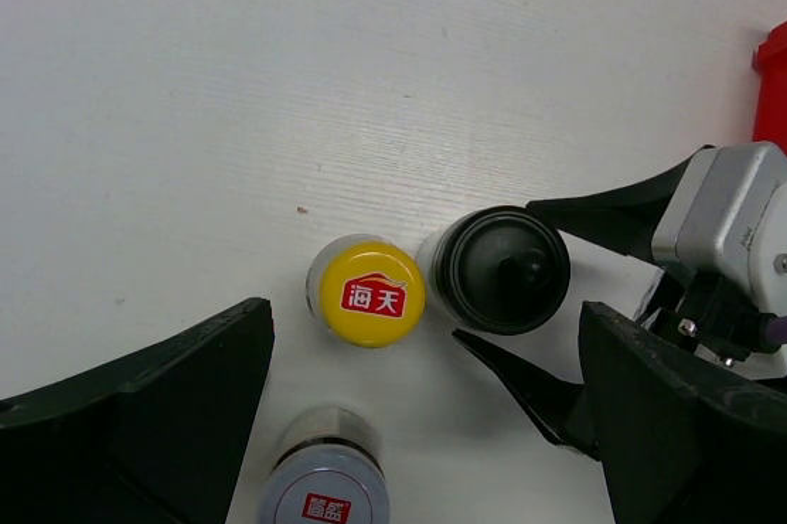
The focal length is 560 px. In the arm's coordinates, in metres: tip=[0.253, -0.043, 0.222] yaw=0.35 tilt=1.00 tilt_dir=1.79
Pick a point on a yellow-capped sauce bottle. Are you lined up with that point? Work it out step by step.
Yellow-capped sauce bottle: pixel (363, 283)
Going straight down, the gripper lands at: (410, 312)
Error right in the picture ≈ -0.015 m
Error up in the picture ≈ 0.009 m
Picture right, in the arm's axes = (cos(yaw), sin(yaw)) = (cos(0.35), sin(0.35)) = (0.939, 0.343)
Picture up, in the arm's axes = (-sin(yaw), cos(yaw)) = (-0.343, 0.939)
Move = error right · picture right + error up · picture up = -0.015 · (0.939, 0.343) + 0.009 · (-0.343, 0.939) = (-0.017, 0.003) m
Target = tip + move = (0.253, -0.043) + (-0.017, 0.003) = (0.236, -0.040) m
Length of the move = √((-0.017)² + 0.003²) = 0.017 m
Lined up (within 0.02 m)? 0.017 < 0.02, so yes
